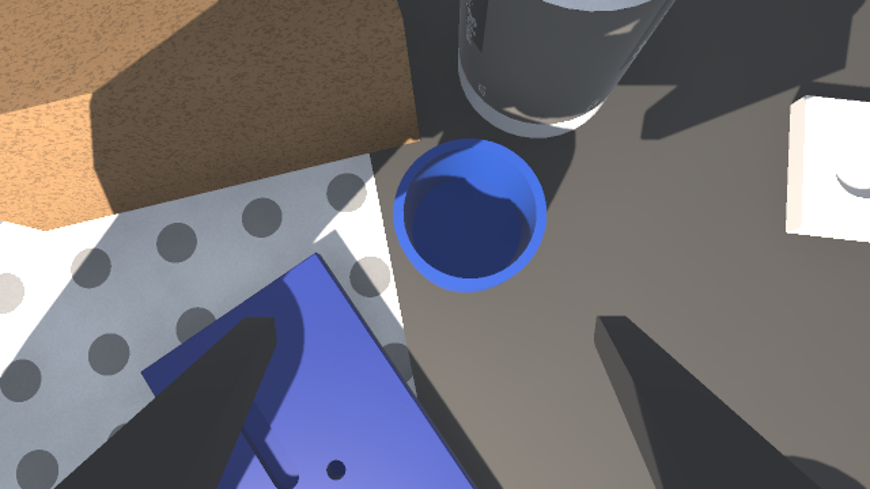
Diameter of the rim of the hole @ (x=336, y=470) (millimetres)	7
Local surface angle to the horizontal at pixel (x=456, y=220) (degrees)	0
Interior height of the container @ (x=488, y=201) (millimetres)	33
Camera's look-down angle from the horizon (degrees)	82
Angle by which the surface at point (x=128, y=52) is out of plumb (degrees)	59
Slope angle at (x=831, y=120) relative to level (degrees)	0
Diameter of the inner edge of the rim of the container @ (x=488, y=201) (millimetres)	41
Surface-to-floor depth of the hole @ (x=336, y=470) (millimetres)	6
